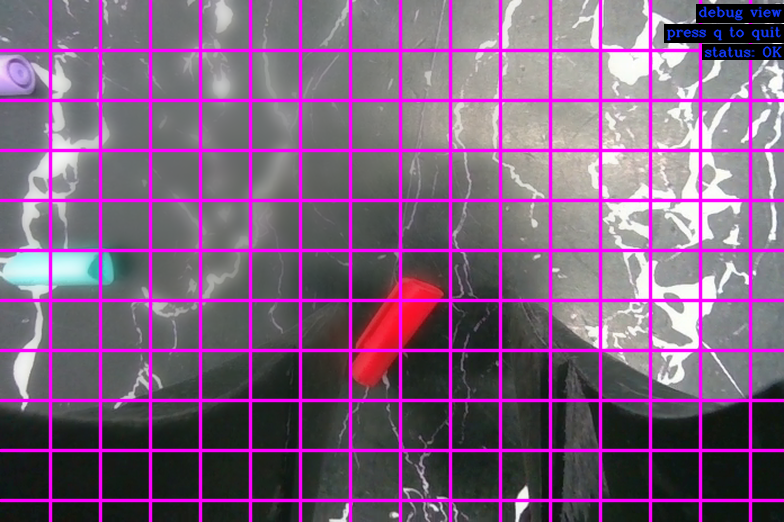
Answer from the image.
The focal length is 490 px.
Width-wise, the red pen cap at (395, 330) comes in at 0.6 in.
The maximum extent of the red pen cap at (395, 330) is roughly 1.7 in.
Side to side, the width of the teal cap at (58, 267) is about 0.5 in.
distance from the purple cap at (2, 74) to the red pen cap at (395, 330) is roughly 5.8 in
